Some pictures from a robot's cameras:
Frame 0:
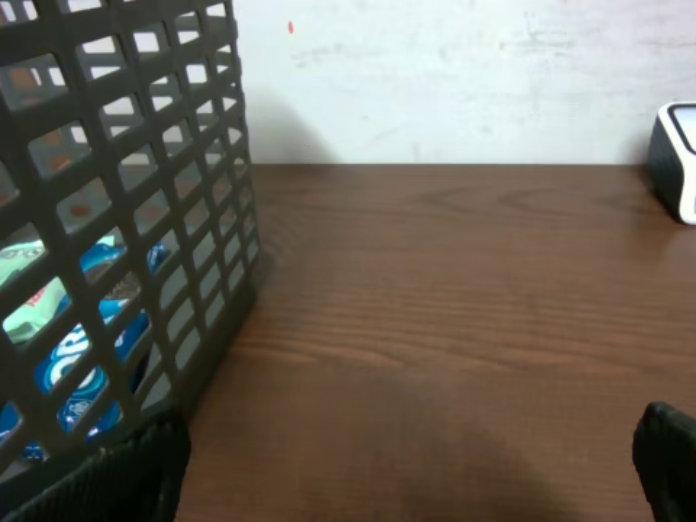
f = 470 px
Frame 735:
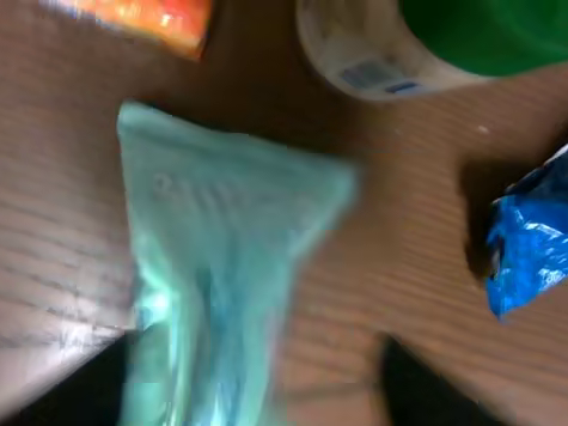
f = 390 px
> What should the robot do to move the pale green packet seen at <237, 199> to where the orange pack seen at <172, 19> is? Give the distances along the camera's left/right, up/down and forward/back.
2.1 cm to the left; 5.9 cm up; 2.6 cm back
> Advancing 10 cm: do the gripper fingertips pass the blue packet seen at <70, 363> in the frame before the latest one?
Yes
